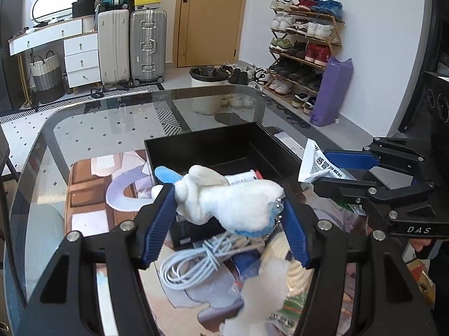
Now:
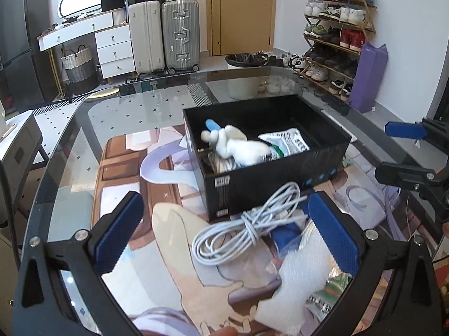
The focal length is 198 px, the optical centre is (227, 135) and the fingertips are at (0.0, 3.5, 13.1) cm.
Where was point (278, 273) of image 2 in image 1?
[241, 294]
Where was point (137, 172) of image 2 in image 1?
[104, 200]
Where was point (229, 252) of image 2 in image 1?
[194, 277]
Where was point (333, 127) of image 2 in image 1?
[290, 155]
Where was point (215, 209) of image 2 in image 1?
[179, 238]
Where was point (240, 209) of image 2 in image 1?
[202, 237]
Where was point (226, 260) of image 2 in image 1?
[192, 285]
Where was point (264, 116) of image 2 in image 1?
[223, 145]
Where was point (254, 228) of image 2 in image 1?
[215, 256]
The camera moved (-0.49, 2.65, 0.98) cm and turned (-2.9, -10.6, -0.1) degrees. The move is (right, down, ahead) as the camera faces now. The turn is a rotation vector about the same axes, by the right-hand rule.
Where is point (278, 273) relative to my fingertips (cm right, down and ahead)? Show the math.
In image 1: (241, 294)
Lens distortion: too large to triangulate
Depth by eye: about 13.0 cm
Right of the camera: about 4.3 cm
Down from the camera: about 11.4 cm
Offset = (right, down, depth) - fingertips = (4.3, 11.4, 13.0) - (0.0, 3.5, 13.1) = (4.3, 7.9, -0.1) cm
Between the fingers? no
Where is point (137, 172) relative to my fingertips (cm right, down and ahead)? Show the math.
In image 1: (104, 200)
Lens distortion: too large to triangulate
Depth by eye: about 25.0 cm
Right of the camera: about -12.3 cm
Down from the camera: about 5.2 cm
Offset = (right, down, depth) - fingertips = (-12.3, 5.2, 25.0) - (0.0, 3.5, 13.1) = (-12.3, 1.7, 11.9) cm
Between the fingers? no
